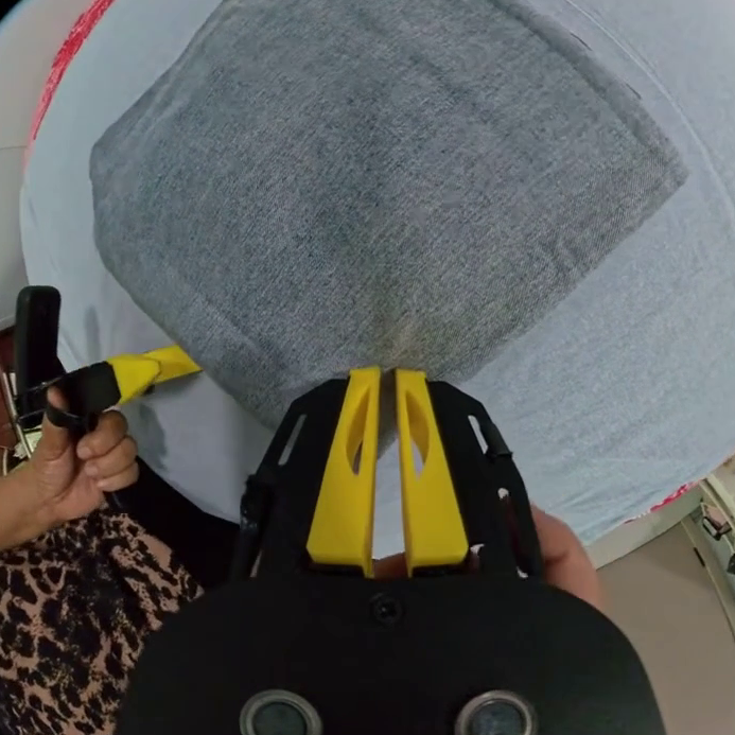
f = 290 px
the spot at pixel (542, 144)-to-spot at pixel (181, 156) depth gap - 47 mm
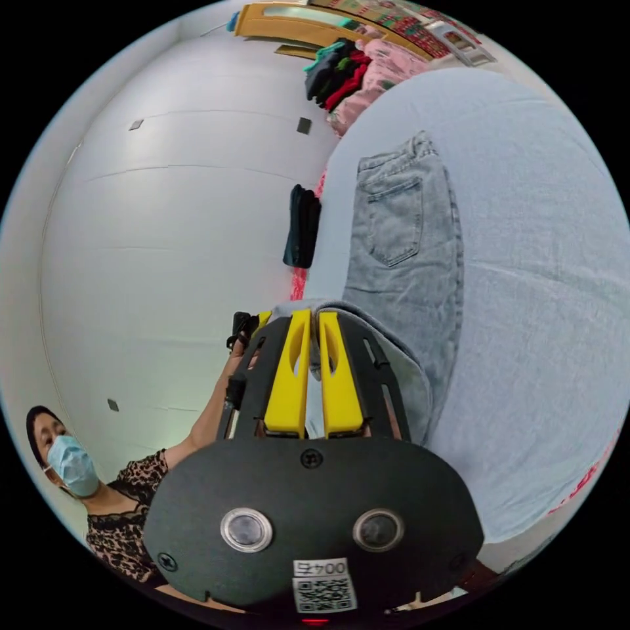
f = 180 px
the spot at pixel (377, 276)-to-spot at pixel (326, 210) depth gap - 337 mm
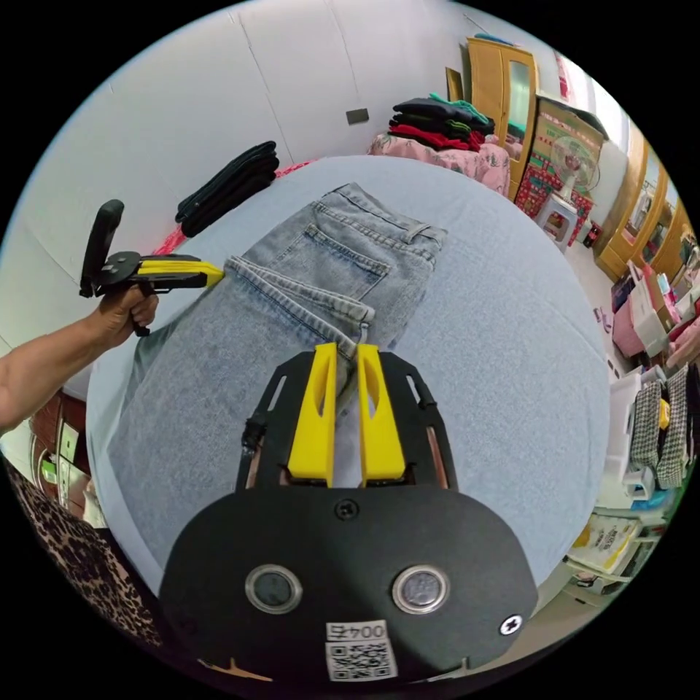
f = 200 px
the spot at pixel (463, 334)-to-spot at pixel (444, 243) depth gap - 54 mm
